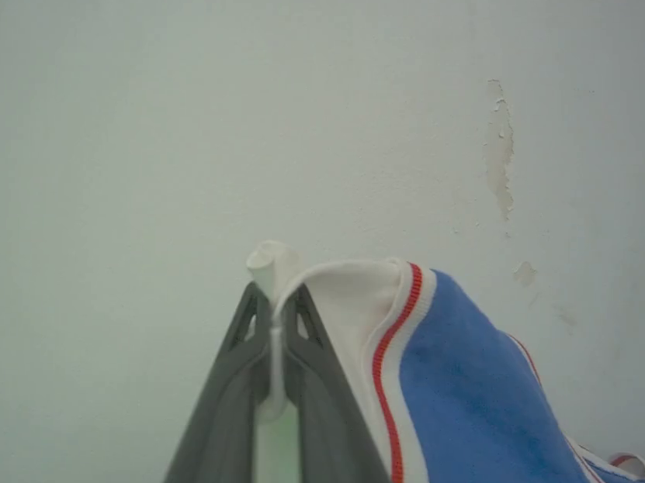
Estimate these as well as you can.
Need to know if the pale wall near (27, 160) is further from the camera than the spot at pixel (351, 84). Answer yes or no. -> no
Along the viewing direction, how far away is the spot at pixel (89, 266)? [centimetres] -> Estimated at 16 centimetres.
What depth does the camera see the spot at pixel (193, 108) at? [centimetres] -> 18 centimetres from the camera.
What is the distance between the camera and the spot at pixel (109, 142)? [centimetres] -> Depth: 17 centimetres.
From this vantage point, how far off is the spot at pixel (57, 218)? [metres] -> Depth: 0.16 metres.
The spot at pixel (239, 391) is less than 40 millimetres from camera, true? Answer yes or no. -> no
